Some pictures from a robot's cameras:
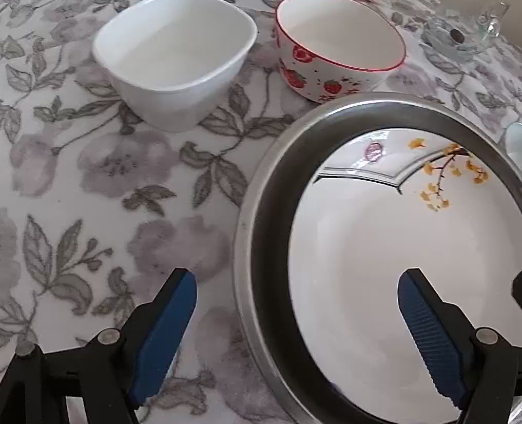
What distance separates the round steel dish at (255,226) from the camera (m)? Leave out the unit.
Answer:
0.146
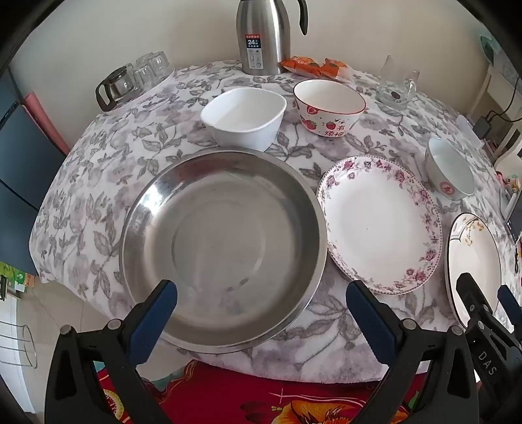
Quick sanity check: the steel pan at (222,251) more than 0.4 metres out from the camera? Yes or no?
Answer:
No
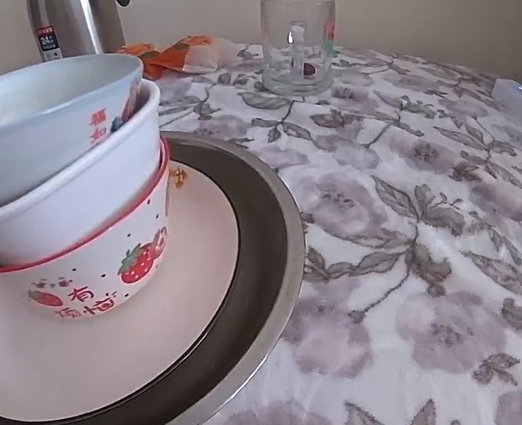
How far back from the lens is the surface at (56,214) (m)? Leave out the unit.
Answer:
0.129
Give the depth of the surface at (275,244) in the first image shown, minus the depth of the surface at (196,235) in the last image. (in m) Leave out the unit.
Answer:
-0.065
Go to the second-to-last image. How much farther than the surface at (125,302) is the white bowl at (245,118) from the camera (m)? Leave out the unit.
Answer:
0.104
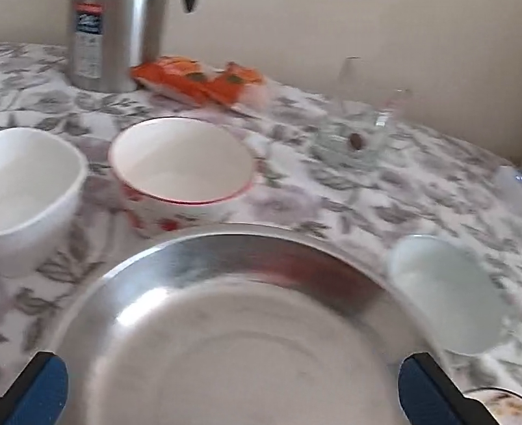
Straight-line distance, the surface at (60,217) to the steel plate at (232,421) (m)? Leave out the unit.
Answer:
0.170
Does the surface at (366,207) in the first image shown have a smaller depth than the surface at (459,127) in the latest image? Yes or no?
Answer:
Yes
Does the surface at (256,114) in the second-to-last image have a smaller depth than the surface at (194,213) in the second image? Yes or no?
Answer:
No
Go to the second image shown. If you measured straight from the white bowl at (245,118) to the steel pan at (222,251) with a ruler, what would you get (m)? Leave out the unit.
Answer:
0.224
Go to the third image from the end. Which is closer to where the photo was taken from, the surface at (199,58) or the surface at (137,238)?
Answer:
surface at (137,238)
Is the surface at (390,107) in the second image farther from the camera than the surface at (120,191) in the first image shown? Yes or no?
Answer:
Yes
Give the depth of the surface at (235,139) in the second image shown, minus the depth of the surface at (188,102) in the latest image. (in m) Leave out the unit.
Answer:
-0.236
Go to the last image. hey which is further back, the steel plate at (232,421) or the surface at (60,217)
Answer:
surface at (60,217)
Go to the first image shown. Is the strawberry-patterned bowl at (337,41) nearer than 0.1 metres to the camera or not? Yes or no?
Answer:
No
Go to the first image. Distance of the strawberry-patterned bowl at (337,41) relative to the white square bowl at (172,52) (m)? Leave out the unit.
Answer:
0.161
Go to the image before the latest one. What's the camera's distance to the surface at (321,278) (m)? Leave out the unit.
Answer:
0.248
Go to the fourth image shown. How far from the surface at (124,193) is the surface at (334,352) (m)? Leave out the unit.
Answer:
0.179
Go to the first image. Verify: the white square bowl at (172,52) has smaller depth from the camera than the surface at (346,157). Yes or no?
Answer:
No
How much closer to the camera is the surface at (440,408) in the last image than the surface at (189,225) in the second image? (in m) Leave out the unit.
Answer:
0.158
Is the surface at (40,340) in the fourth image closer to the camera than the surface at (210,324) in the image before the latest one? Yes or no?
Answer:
No
